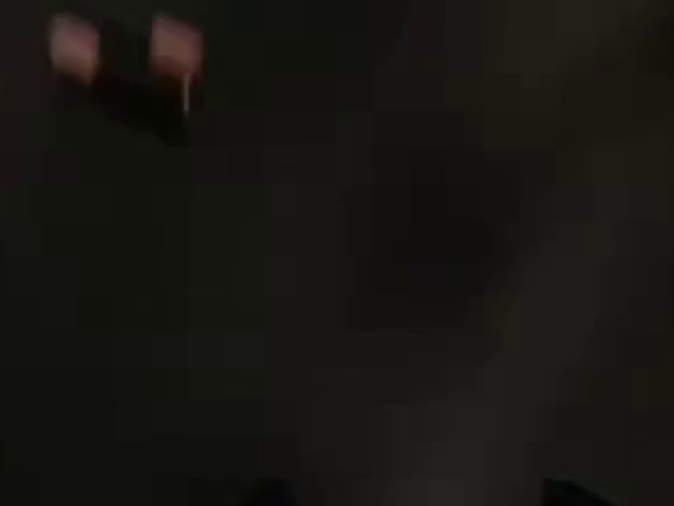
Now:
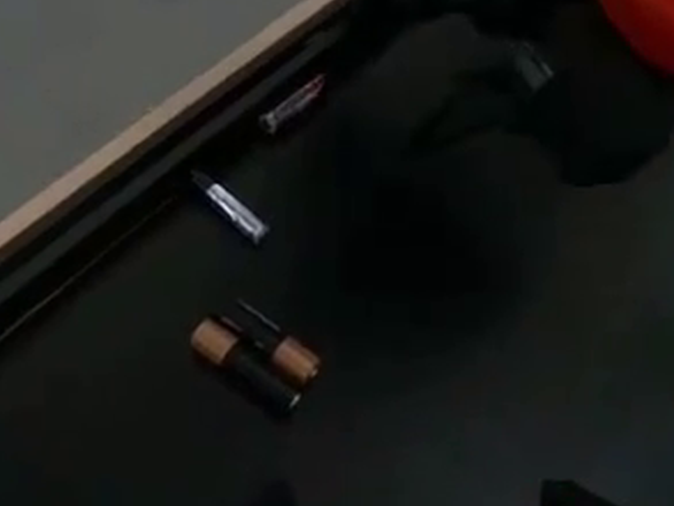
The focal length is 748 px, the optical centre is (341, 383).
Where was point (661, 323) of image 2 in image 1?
out of view
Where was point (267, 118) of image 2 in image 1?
out of view
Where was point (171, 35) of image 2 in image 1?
out of view
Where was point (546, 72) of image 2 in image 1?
out of view
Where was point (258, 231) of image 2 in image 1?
out of view
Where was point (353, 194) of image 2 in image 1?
out of view
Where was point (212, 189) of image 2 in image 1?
out of view
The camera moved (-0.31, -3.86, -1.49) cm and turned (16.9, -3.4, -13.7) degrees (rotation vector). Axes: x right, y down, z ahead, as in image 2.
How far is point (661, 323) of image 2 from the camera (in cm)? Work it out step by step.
Same point in image 1: out of view, so can't triangulate
Depth: about 34.5 cm
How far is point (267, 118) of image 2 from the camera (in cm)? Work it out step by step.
Same point in image 1: out of view, so can't triangulate
Depth: about 34.8 cm
